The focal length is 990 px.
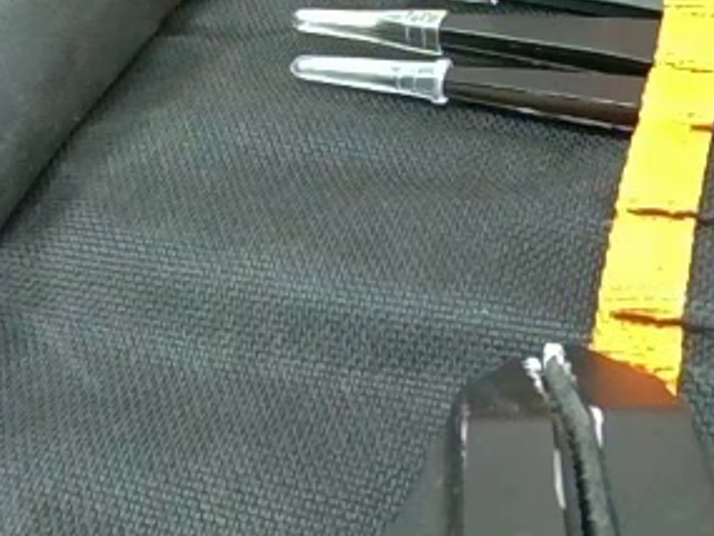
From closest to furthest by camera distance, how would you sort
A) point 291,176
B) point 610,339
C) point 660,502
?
point 660,502
point 610,339
point 291,176

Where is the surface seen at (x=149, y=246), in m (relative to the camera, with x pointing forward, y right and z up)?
(0.130, -0.026, 0.003)

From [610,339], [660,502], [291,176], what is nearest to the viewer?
[660,502]

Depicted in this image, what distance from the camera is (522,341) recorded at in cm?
11.2

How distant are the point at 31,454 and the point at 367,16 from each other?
0.08 m

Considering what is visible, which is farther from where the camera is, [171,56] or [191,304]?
[171,56]

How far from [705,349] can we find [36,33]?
0.10 m

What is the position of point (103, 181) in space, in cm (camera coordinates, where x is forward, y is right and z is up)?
(14.2, -3.5, 1.2)

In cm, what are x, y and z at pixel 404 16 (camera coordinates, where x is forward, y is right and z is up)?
(15.6, 0.8, 3.9)

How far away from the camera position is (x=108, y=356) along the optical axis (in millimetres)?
124

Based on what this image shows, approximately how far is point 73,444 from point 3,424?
0.01m

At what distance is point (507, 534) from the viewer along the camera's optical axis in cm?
6.5

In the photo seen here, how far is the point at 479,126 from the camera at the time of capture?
0.467ft

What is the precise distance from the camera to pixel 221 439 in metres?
0.11

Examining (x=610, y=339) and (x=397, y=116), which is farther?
(x=397, y=116)

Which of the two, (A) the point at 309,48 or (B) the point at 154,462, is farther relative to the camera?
(A) the point at 309,48

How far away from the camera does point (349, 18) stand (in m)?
0.16

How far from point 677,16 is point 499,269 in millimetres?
54

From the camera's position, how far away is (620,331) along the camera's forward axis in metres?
0.11

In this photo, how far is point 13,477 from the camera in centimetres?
11.4

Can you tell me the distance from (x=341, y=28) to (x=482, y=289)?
63mm

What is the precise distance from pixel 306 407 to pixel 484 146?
0.05 metres

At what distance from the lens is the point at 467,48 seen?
0.502 feet
